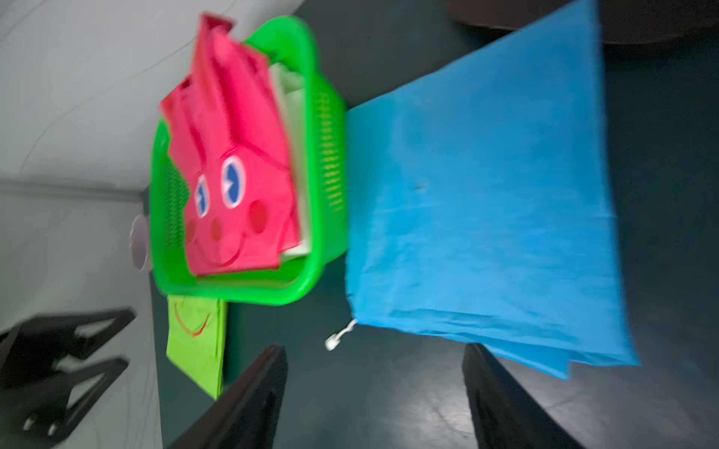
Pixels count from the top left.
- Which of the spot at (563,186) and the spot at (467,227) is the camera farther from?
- the spot at (467,227)
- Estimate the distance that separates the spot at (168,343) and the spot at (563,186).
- around 754 millimeters
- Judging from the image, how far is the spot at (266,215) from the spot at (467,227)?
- around 198 millimeters
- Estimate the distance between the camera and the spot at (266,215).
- around 266 millimeters
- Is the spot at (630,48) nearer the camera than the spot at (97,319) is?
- yep
